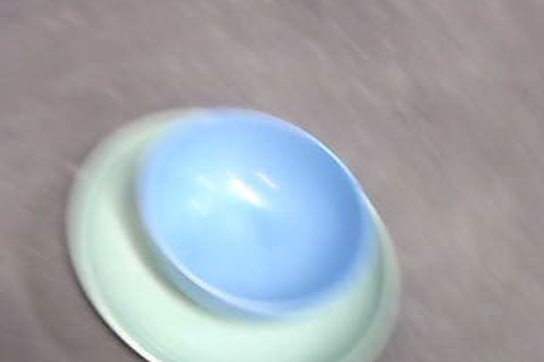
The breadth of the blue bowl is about 12.8 cm.
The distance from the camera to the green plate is 37.8 cm.
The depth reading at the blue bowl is 42.6 cm.
